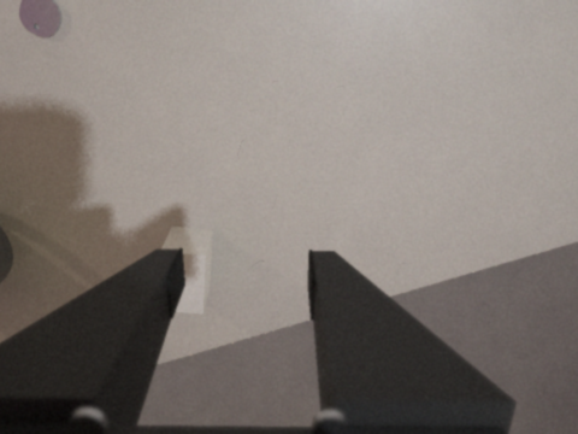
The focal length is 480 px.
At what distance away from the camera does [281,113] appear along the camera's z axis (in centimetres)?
36.0

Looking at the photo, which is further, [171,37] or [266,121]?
[266,121]

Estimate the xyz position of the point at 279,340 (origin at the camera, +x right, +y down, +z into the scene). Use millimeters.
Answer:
(-25, 342, 1322)

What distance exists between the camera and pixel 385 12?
0.332 m

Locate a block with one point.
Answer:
(194, 265)

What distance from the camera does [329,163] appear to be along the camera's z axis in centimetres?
37.7

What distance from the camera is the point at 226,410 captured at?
1.428 meters

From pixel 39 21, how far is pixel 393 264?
0.329m

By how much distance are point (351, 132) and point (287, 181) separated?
6.3 cm

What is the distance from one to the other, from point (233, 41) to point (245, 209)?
130 millimetres

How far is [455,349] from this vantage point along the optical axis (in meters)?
1.345

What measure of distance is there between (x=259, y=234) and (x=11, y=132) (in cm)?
20.7

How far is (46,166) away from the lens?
374mm

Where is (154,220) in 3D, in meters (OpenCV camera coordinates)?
(-0.111, 0.003, 0.394)

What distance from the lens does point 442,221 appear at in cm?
40.0

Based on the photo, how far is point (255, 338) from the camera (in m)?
1.317
